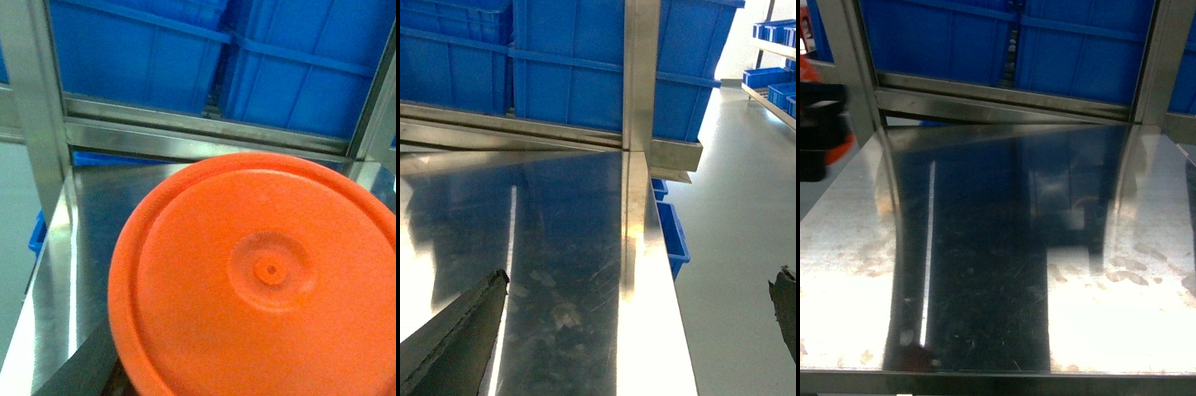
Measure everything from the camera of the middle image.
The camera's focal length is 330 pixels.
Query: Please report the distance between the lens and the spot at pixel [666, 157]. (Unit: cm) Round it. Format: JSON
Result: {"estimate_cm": 81}
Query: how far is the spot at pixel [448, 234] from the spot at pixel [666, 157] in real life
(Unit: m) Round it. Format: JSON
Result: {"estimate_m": 0.53}
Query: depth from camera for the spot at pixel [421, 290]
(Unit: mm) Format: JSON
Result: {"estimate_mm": 386}
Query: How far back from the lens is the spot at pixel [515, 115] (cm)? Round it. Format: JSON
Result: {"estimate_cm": 82}
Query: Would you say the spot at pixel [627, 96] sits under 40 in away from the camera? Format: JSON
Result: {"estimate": true}
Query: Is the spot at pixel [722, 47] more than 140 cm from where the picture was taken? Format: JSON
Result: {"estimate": false}
